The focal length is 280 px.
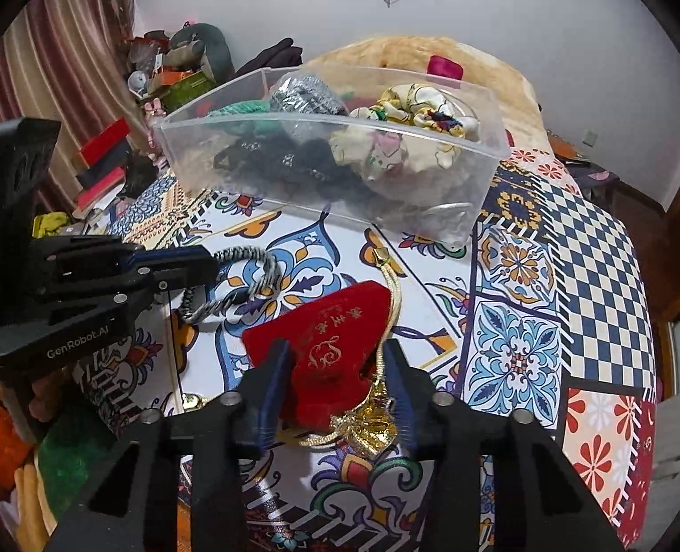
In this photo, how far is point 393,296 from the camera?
0.144 m

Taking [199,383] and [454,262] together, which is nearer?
[199,383]

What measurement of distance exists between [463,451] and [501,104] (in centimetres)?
68.2

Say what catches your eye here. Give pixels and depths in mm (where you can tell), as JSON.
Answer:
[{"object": "red pouch", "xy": [328, 341], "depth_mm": 112}, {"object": "gold cord", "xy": [396, 303]}, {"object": "gold tassel", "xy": [371, 424], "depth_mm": 97}]

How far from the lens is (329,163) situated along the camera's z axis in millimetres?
150

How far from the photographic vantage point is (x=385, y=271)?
15.7 cm

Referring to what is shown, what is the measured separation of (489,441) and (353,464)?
61 millimetres

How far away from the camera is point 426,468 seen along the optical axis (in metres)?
0.093

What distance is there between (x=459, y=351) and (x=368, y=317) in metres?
0.050

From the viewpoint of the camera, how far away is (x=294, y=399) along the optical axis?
0.334ft

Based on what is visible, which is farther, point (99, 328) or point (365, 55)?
point (365, 55)

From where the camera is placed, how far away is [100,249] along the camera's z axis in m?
0.118

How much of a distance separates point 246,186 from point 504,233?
0.195m

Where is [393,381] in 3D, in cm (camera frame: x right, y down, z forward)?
(2.0, 3.9, 9.5)

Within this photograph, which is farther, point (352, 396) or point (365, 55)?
point (365, 55)

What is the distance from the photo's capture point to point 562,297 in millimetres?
138

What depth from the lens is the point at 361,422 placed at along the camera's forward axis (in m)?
0.098

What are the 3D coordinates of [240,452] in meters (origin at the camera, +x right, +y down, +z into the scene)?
(-0.027, 0.048, 0.060)
